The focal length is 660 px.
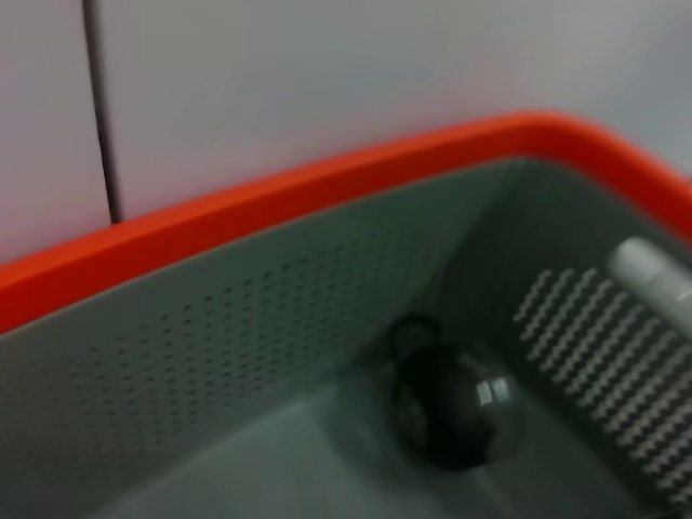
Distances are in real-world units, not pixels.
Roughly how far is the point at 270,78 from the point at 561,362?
267mm

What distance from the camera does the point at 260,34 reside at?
225 millimetres

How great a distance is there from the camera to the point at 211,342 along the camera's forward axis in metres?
0.308

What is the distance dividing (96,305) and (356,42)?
13.9cm

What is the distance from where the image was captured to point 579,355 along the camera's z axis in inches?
15.56

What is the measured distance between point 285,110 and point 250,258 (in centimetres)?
6.5

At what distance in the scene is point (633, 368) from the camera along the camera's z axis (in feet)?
1.212

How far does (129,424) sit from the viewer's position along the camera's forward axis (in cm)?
31.7

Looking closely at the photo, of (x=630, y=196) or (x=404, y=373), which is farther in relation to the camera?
(x=404, y=373)

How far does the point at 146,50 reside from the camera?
0.205 meters

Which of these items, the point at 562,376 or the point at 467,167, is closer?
the point at 467,167

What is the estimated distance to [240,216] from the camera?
260 mm

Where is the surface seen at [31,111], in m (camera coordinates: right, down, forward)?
(-0.091, -0.045, 0.198)

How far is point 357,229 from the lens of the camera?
315 mm

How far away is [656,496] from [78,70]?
37.5cm

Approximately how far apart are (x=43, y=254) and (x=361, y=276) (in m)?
0.168

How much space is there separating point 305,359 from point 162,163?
17.7 centimetres

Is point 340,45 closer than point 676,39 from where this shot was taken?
Yes

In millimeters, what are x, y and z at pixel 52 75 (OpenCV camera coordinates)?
(-83, -55, 194)

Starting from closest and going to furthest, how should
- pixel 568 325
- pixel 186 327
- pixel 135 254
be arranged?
pixel 135 254
pixel 186 327
pixel 568 325

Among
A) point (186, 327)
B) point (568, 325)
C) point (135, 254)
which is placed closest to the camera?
point (135, 254)

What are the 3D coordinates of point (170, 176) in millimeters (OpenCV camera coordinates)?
(-63, -32, 245)

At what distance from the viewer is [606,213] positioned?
34.0 cm
